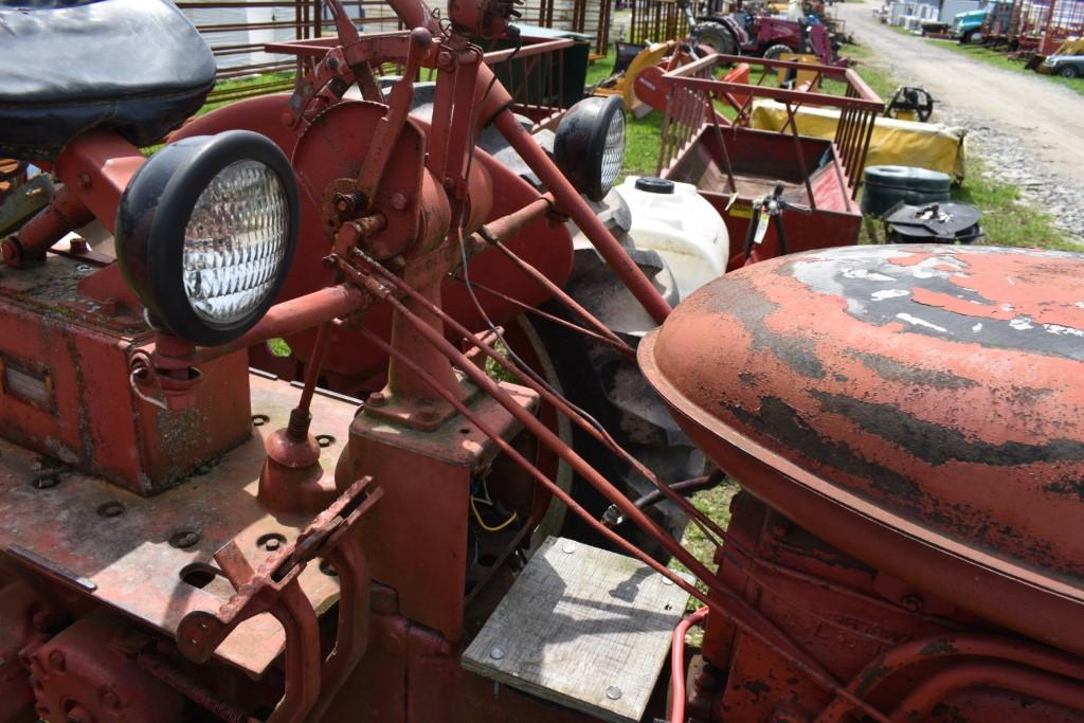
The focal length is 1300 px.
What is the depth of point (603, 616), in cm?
173.3
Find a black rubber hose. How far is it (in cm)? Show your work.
Location: (660, 496)
Edges: (602, 518), (725, 475)
Apparent span = sqrt((725 - 602)^2 + (518 - 475)^2) = 130 px
Physical span ≈ 16.9 cm
Distance from the camera = focal length * physical span / apparent span = 1300 * 16.9 / 130 = 169.0 cm
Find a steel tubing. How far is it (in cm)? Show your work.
Location: (583, 217)
Edges: (499, 115), (666, 317)
Apparent span = sqrt((666 - 499)^2 + (317 - 115)^2) = 262 px
Physical span ≈ 36.0 cm
Distance from the camera = focal length * physical span / apparent span = 1300 * 36.0 / 262 = 178.6 cm
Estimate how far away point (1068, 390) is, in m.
1.383
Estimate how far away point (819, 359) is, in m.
1.448
